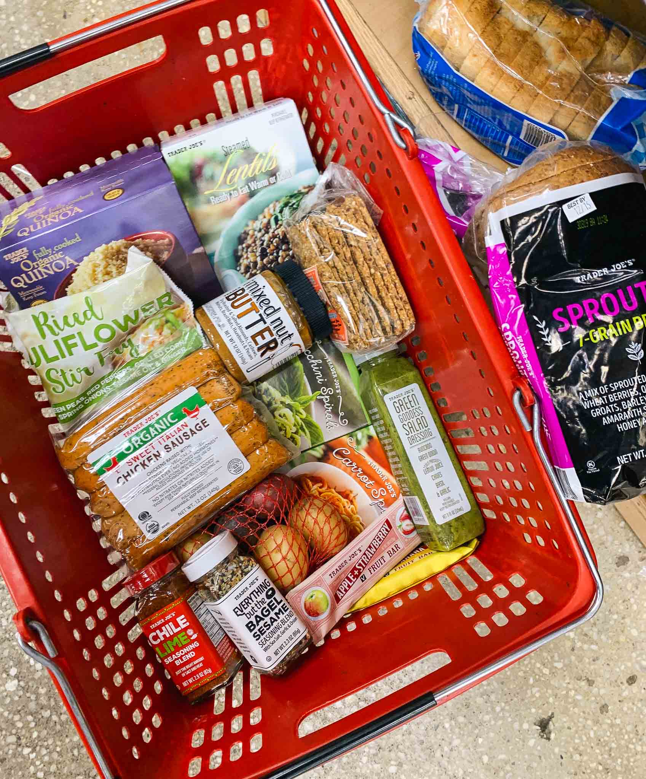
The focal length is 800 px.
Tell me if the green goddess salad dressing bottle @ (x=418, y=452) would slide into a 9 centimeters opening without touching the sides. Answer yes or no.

Yes.

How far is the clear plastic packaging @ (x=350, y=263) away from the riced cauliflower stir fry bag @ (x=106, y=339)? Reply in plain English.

Approximately 20.1 centimeters.

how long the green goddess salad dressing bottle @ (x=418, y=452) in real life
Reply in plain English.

About 16.9 centimeters.

